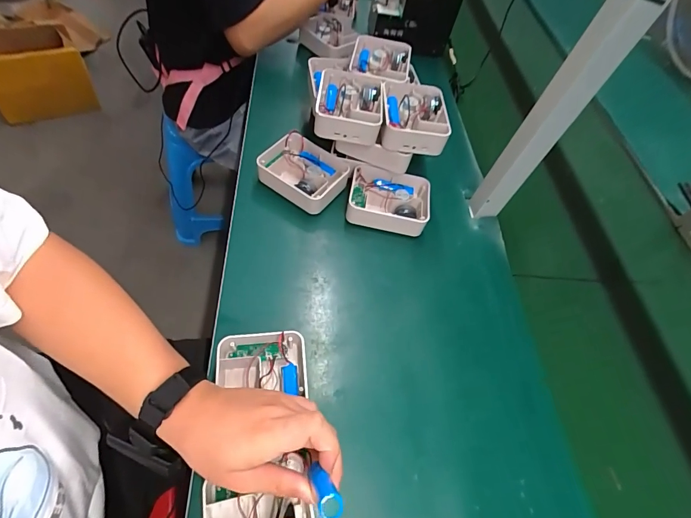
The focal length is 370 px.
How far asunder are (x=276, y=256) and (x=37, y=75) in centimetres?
139.9

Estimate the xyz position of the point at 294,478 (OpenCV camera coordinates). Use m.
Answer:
(-0.043, 0.183, 0.309)

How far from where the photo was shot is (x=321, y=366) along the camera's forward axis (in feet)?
1.546

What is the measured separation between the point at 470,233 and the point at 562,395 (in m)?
0.277

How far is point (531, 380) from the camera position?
1.800 feet

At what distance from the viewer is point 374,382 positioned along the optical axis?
1.536 ft

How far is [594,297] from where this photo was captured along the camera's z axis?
0.603m

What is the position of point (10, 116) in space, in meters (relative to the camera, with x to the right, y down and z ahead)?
(-1.212, -0.516, 1.329)

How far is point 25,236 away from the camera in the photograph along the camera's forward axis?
0.346 metres

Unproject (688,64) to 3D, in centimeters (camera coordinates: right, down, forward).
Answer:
(101.6, -57.8, 112.2)

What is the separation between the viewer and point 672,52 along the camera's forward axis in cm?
112.5

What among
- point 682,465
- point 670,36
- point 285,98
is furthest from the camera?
point 670,36

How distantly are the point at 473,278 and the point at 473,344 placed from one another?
0.352 ft

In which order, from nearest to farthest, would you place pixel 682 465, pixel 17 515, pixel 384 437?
pixel 17 515, pixel 384 437, pixel 682 465

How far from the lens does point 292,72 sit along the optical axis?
2.902ft

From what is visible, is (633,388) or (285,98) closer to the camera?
(633,388)

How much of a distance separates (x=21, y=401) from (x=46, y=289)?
0.339 ft

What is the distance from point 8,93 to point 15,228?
1449 millimetres

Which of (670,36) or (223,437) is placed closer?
(223,437)

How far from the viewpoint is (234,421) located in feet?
1.033

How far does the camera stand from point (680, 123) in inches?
37.45

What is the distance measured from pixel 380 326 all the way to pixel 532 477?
9.89 inches
